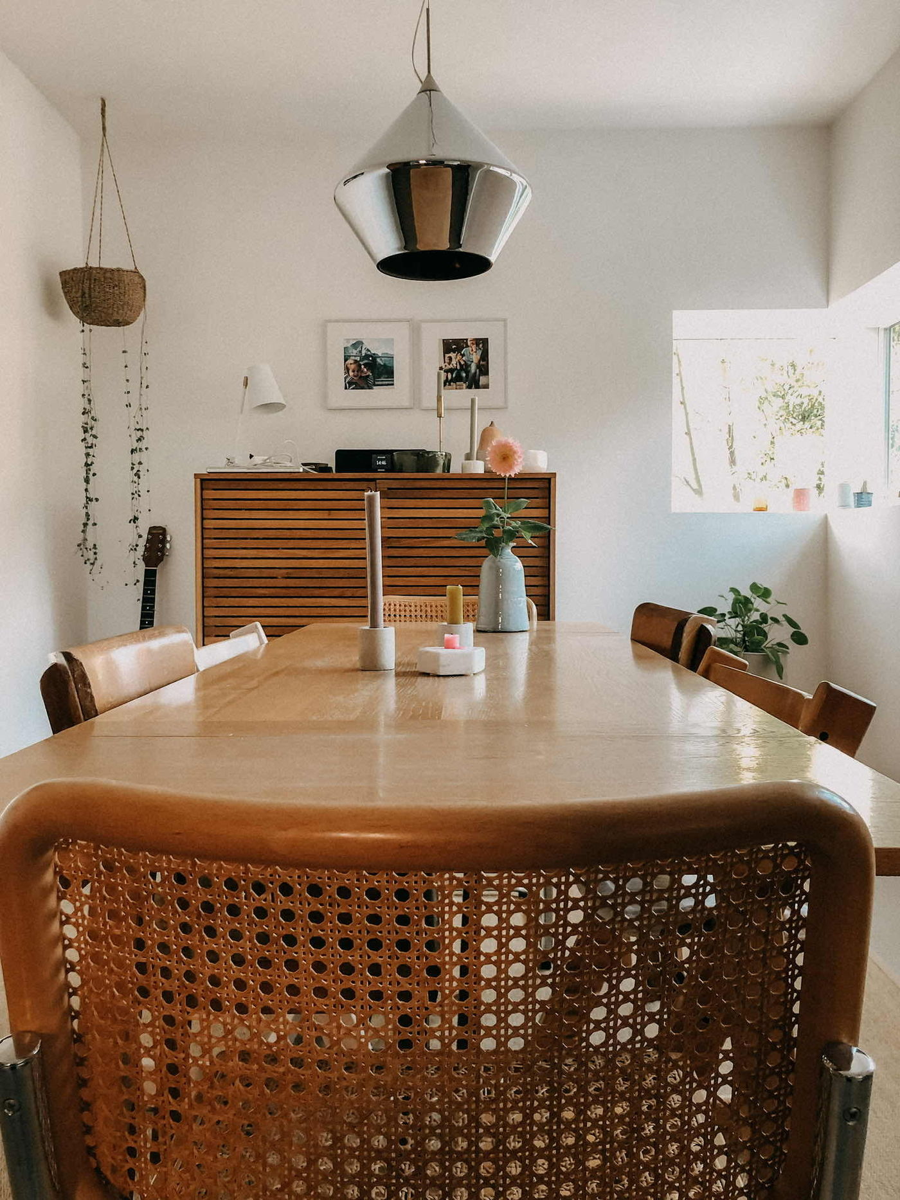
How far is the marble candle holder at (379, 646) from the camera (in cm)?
168.3
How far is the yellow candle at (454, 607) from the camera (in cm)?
181.6
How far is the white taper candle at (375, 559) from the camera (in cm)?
161.0
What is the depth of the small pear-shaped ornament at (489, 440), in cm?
433.6
